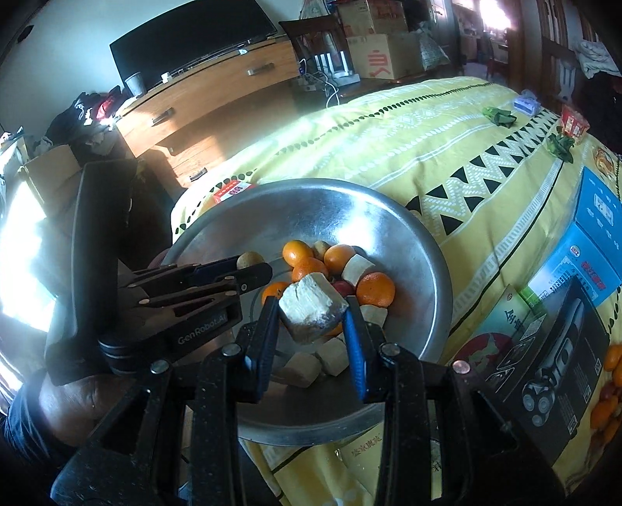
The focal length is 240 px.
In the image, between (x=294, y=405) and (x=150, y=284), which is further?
(x=294, y=405)

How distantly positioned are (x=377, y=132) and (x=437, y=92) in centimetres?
41.2

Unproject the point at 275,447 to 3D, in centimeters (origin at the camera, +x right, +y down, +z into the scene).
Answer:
(-3.1, 19.4, 17.2)

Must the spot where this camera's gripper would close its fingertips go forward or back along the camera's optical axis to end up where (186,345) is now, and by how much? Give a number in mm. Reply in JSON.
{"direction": "back", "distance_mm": 29}

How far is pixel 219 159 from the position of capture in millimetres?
1056

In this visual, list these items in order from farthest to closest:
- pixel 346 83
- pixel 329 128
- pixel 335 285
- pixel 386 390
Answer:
pixel 346 83, pixel 329 128, pixel 335 285, pixel 386 390

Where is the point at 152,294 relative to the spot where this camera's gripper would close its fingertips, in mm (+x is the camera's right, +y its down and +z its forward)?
(-116, -2, 20)

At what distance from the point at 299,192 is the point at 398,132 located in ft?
1.097

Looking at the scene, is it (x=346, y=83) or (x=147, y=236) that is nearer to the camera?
(x=147, y=236)

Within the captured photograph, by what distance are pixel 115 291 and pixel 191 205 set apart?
0.399 meters

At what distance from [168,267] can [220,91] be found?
2.879 ft

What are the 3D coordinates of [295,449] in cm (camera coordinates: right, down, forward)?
(-1.1, 19.1, 16.7)

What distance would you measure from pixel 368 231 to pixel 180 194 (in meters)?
1.080

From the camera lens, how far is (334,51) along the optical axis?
1201mm

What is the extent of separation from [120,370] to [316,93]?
138.3cm

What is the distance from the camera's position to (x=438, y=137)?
43.4cm

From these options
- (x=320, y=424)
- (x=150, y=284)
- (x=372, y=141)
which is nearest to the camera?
(x=320, y=424)

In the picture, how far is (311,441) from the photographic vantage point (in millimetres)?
113

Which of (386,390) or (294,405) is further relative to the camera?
(294,405)

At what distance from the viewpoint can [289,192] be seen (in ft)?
0.978

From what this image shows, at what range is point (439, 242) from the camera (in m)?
0.281

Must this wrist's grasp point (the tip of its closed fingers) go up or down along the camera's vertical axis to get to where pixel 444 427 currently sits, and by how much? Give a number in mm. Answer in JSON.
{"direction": "down", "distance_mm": 20}

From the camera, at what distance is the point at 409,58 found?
1123mm

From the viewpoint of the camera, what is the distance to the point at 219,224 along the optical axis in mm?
281

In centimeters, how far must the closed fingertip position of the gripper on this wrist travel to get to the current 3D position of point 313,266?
13.3

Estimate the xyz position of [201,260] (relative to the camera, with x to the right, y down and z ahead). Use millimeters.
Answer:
(-126, 14, 265)

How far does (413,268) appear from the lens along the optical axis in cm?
22.5
